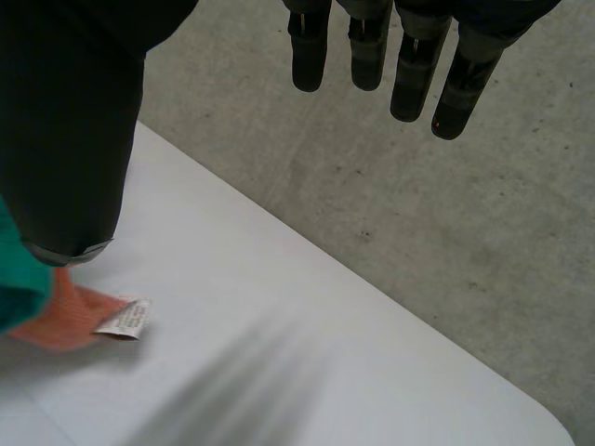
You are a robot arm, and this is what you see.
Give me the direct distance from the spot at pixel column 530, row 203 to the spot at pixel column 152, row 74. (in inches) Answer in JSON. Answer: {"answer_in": 31.6}
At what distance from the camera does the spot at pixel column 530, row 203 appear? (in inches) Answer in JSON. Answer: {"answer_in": 23.0}
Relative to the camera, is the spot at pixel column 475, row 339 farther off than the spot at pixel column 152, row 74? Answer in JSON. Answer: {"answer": false}
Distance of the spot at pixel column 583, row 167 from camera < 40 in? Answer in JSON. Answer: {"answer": true}
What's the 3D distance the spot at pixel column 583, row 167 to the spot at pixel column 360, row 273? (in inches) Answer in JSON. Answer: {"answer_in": 15.5}
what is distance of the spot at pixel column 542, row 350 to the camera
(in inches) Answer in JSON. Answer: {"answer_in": 23.9}
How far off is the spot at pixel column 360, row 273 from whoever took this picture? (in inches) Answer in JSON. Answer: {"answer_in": 27.9}
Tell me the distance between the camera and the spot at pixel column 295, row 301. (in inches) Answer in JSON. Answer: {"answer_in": 19.7}
